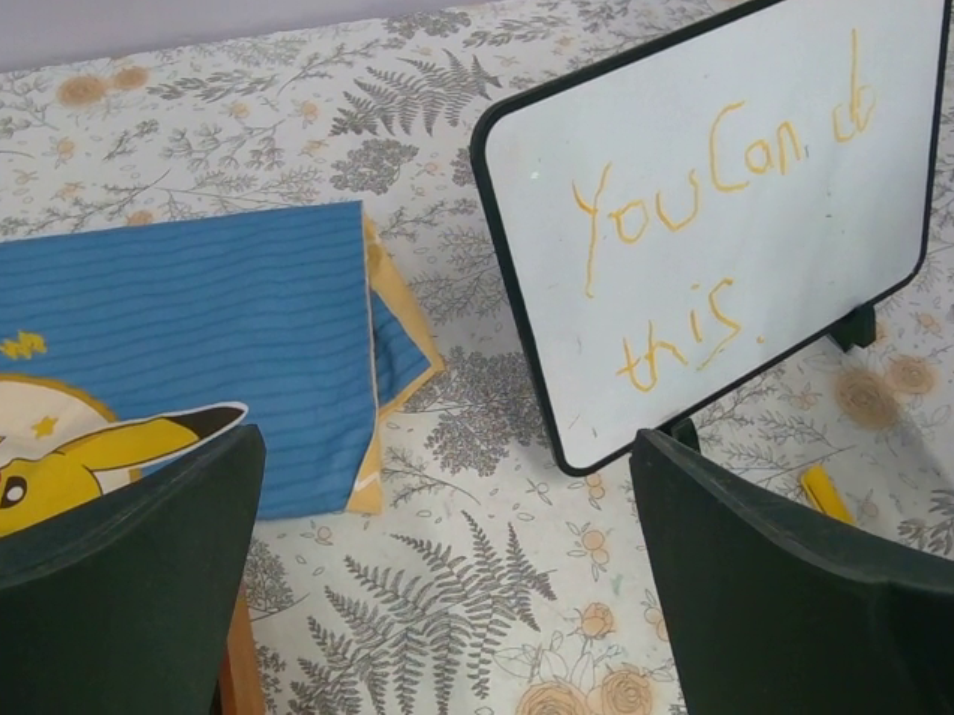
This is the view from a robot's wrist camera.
For the fingers to line up with the yellow-capped marker @ (815, 483), the hand should shift 218 mm right.
With the gripper as reference, the whiteboard @ (706, 174) sits to the right.
Ignoring sideways offset, the yellow-capped marker @ (815, 483) is ahead of the fingertips along the gripper's pointing direction by 112 mm.
From the viewpoint of this photo, the whiteboard @ (706, 174) is 324 mm away.
